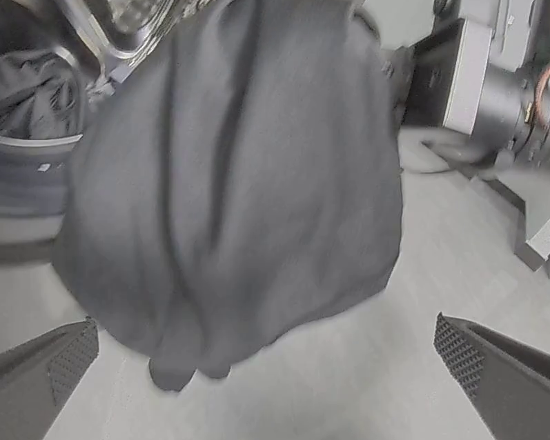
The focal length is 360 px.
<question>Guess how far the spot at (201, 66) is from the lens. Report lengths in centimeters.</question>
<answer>13.5 cm</answer>
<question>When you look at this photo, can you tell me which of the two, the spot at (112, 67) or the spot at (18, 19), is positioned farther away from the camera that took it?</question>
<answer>The spot at (112, 67)</answer>
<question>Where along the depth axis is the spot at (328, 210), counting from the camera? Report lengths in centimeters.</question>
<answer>15.9 cm</answer>
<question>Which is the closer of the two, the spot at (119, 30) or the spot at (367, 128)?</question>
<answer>The spot at (367, 128)</answer>
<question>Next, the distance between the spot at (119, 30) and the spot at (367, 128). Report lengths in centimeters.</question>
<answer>51.5 cm</answer>
